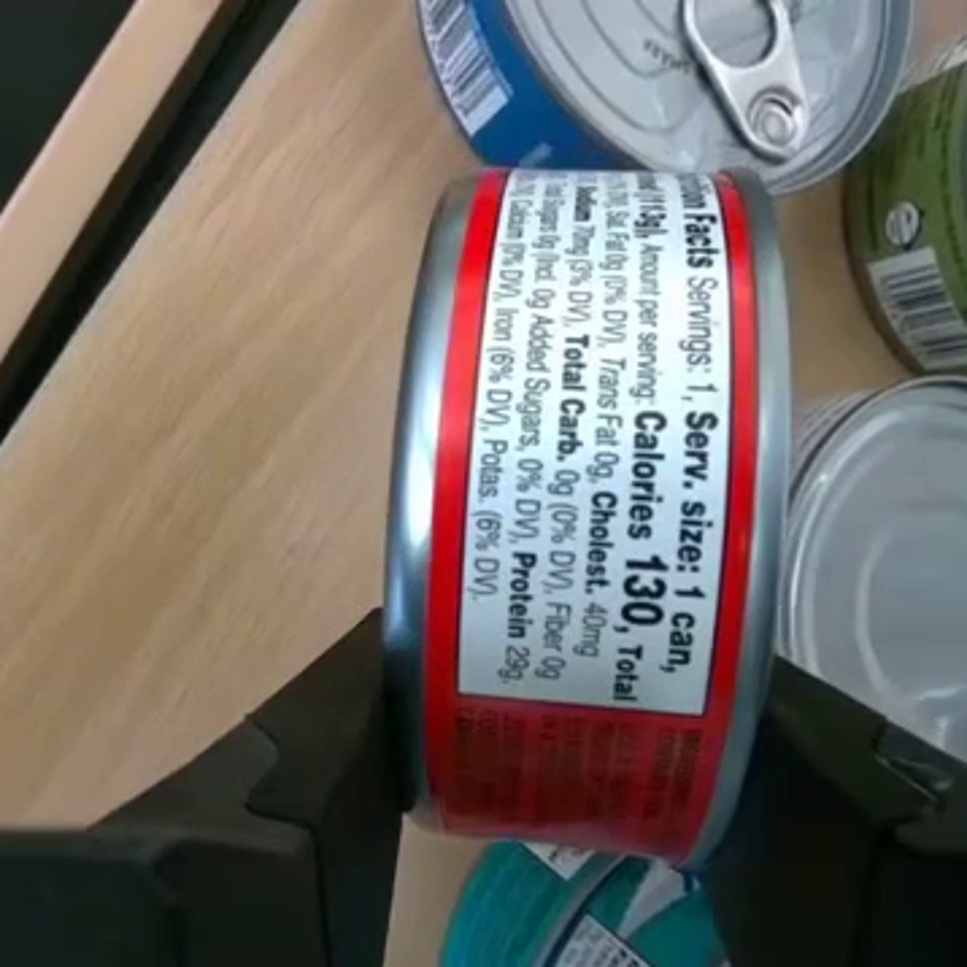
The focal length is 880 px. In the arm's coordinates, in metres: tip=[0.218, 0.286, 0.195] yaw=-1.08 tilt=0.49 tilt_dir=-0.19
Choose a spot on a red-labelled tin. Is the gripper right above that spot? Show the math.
Red-labelled tin: pixel (590, 501)
Where the gripper would land: (428, 607)
Error right in the picture ≈ -0.012 m, after correcting for the viewing angle (in raw pixels, the point is right of the landing spot)
Error up in the picture ≈ 0.016 m
Picture right, in the arm's axes = (cos(yaw), sin(yaw)) = (cos(-1.08), sin(-1.08)) = (0.471, -0.882)
Picture up, in the arm's axes = (-sin(yaw), cos(yaw)) = (0.882, 0.471)
Move = error right × picture right + error up × picture up = -0.012 × (0.471, -0.882) + 0.016 × (0.882, 0.471) = (0.008, 0.018) m
Goal = tip + move = (0.218, 0.286) + (0.008, 0.018) = (0.226, 0.304) m
Distance to move = √(0.008² + 0.018²) = 0.01970 m
Lined up (within 0.02 m)? 0.01970 < 0.02, so yes
